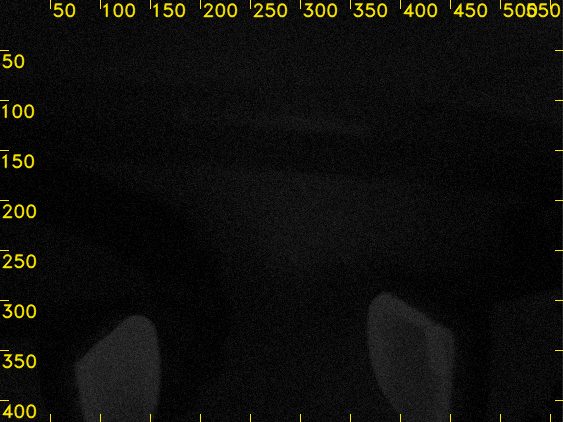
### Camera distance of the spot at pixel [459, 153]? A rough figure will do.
Around 8 cm

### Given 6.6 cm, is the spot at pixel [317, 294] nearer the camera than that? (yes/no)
No

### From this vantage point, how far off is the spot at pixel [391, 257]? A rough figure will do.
Around 9 cm

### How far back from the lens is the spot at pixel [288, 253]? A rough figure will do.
Around 9 cm

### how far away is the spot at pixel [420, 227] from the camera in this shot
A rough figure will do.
Around 9 cm

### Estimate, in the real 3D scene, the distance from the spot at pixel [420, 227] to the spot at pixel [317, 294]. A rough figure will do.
Around 4 cm

